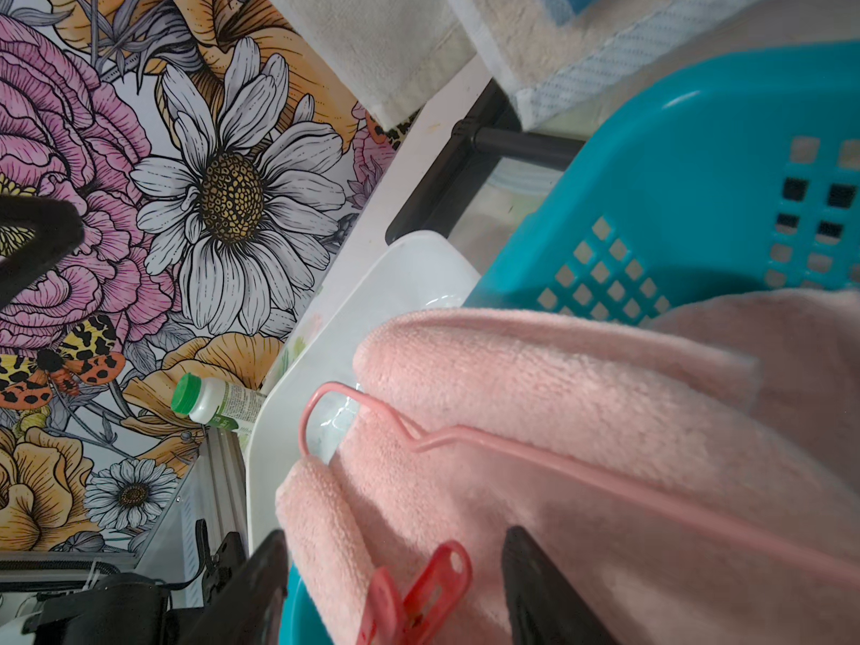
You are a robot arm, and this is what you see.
**Of the two upright gridlines in a rule-of-thirds overlay, which one, left or right, is closer to the basket at (745, 182)?**
Right

**Which half of the picture would contain the part of the pink towel at (638, 401), left or right, after a flip that keeps the left and right edges where they are?**
Right

**Cutting the print down the middle and keeping only the left piece, would you still have most of the pink towel at (638, 401)?**
No

